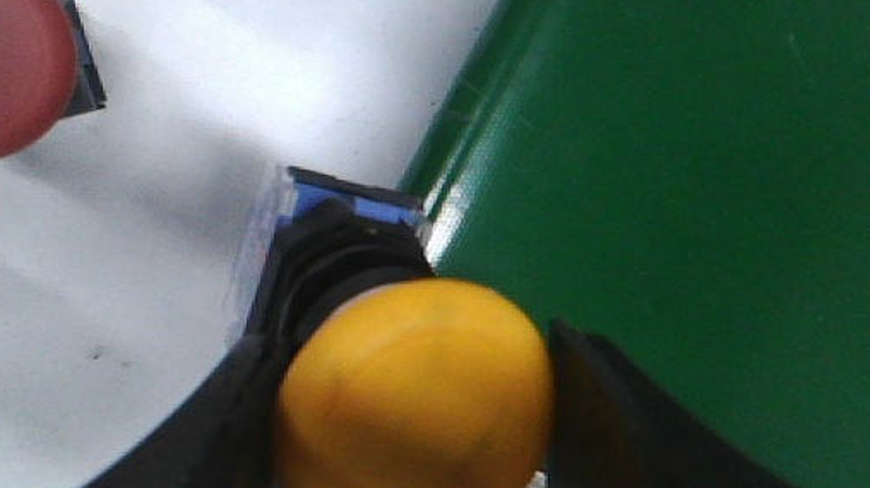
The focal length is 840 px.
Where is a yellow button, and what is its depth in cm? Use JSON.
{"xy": [411, 427], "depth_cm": 10.7}
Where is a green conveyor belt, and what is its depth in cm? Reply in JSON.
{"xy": [694, 144], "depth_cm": 19.9}
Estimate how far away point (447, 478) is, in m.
0.110
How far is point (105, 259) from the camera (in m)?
0.228
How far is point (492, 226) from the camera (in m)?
0.186
